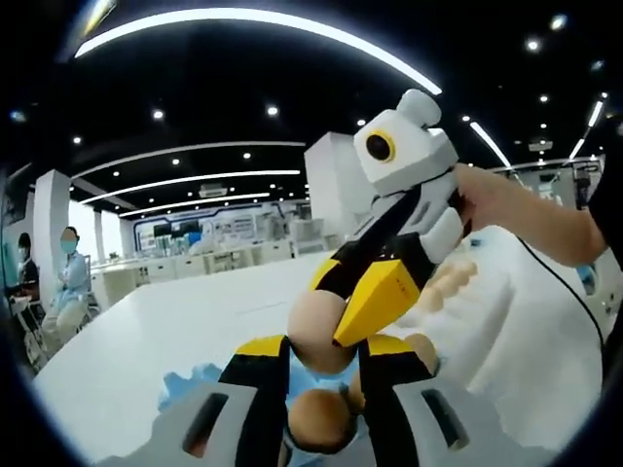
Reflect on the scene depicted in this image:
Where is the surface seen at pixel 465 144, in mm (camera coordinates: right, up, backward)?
(3561, 2289, -3706)

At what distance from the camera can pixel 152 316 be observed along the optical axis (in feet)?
1.183

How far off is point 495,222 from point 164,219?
6.807 metres

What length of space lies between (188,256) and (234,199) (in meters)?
3.671

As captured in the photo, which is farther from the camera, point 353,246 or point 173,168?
point 173,168

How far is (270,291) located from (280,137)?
391.2 centimetres

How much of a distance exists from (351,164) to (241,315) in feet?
11.927

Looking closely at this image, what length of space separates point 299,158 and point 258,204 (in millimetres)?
1782

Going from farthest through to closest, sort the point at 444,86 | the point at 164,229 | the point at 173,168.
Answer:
the point at 164,229
the point at 173,168
the point at 444,86

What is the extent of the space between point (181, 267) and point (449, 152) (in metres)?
2.733

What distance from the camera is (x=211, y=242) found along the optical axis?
2.671 metres

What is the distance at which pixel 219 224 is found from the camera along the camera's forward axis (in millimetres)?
5341

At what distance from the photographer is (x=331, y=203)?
367.2 cm

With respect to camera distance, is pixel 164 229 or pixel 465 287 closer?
pixel 465 287

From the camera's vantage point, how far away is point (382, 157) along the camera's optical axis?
0.155m

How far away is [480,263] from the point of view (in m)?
0.455

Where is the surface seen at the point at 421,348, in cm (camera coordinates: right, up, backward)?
(8.5, -9.2, -13.9)

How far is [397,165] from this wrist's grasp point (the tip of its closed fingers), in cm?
13.0

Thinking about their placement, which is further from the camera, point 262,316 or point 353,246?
point 262,316

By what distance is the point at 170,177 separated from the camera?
3987mm

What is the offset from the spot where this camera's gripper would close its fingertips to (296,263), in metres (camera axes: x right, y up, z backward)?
(-0.103, -0.063, -0.821)

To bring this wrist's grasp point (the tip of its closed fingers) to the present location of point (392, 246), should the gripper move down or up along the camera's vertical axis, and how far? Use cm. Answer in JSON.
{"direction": "up", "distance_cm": 4.6}

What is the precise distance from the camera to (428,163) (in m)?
0.132

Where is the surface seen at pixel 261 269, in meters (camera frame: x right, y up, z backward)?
(-0.265, -0.139, -0.915)

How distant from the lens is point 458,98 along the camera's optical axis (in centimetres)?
225.6

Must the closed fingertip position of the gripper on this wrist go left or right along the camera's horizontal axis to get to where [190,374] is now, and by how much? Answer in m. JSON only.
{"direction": "left", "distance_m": 0.161}

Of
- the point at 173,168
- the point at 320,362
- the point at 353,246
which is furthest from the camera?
the point at 173,168
